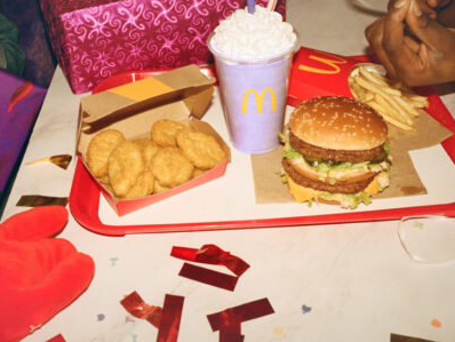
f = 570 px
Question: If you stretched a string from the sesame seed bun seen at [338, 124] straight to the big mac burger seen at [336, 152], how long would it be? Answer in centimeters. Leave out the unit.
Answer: 2.8

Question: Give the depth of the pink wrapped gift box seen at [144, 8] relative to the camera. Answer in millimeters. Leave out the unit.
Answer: 656

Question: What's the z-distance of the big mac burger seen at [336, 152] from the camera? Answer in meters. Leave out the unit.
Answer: 0.554

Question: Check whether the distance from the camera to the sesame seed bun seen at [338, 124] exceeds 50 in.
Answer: no

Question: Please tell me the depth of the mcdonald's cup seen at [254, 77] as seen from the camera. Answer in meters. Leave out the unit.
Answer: 0.541

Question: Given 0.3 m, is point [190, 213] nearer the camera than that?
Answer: no

